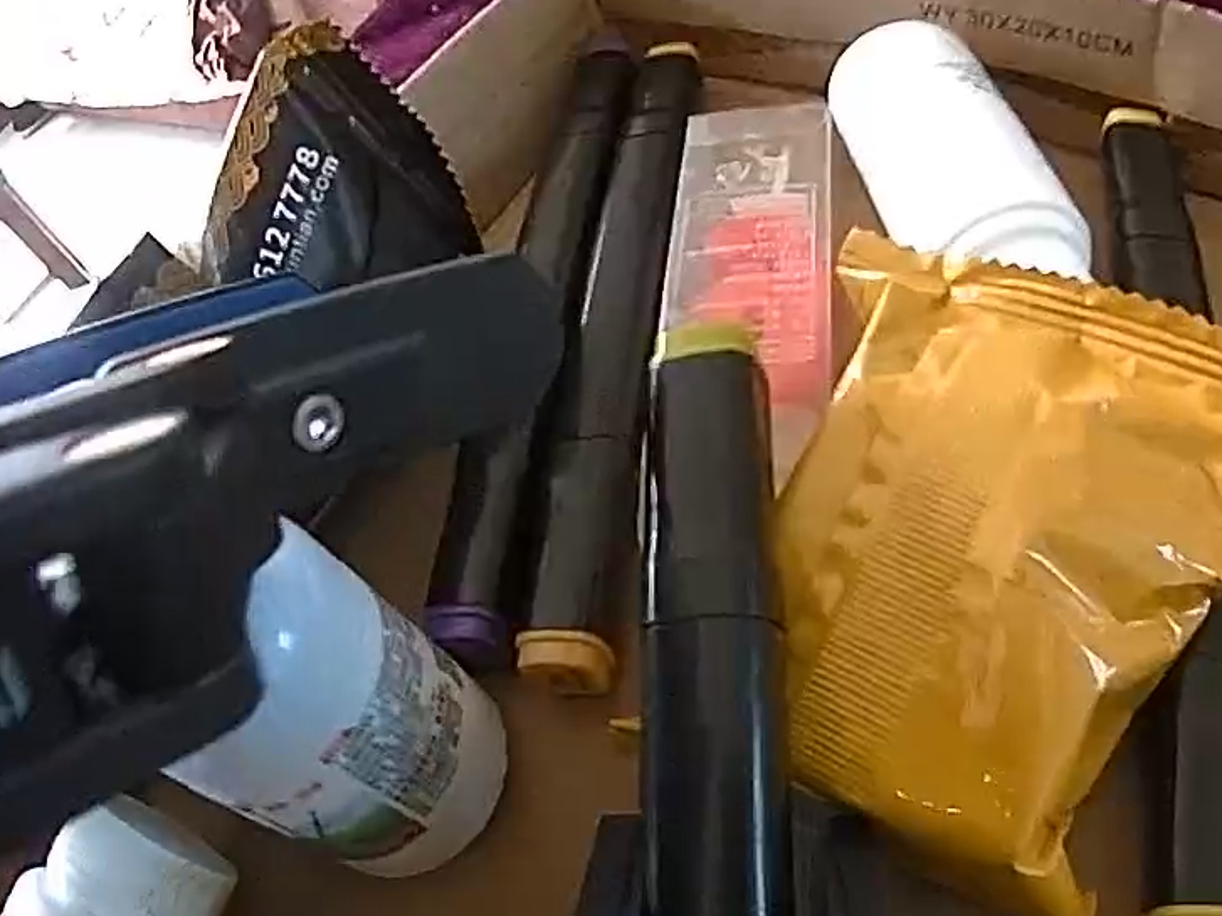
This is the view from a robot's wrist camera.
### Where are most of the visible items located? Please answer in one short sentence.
Most of the items are lying inside a cardboard box.

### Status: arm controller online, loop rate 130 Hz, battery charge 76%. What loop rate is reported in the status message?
130 Hz

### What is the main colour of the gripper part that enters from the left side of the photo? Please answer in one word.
Black

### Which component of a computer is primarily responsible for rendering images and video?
The graphics processing unit (GPU)

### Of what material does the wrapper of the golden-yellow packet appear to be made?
Shiny plastic film

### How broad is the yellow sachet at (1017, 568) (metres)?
0.050

